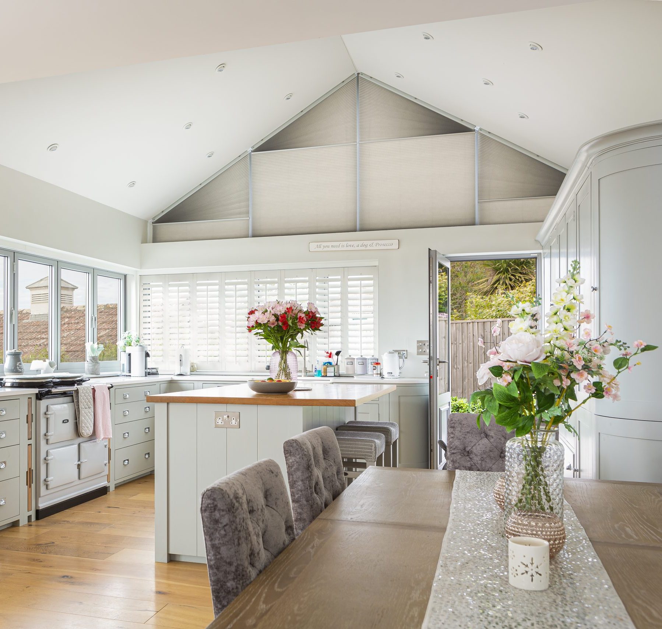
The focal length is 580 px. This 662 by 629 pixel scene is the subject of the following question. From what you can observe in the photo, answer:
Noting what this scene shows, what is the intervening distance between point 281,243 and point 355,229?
0.79 m

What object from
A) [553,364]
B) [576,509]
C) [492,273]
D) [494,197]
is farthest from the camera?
[492,273]

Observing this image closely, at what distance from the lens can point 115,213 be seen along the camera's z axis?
5965mm

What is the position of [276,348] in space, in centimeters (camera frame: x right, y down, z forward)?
(-33, 21, 357)

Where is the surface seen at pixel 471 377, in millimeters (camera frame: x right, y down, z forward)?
(1976, 888, 8164)

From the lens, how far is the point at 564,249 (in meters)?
4.09

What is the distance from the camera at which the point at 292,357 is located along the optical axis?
11.8 feet

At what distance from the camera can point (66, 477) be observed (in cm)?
433

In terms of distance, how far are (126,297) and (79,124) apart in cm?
242

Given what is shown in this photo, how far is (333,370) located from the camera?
18.9ft

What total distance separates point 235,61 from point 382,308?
260cm

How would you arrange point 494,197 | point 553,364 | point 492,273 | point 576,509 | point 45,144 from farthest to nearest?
1. point 492,273
2. point 494,197
3. point 45,144
4. point 576,509
5. point 553,364

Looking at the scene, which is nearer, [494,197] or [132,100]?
[132,100]

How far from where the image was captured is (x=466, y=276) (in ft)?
32.9

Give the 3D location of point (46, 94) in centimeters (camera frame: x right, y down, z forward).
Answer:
(-200, -155, 408)

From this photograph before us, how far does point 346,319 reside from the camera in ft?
19.5

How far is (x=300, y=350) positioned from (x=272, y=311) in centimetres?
257

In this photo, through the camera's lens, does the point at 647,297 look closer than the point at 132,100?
Yes

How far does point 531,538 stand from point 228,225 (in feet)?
18.5

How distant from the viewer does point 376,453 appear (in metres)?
3.17

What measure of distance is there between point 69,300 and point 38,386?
65.2 inches

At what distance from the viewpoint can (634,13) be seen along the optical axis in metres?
2.99

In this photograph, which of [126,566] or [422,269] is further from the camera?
[422,269]
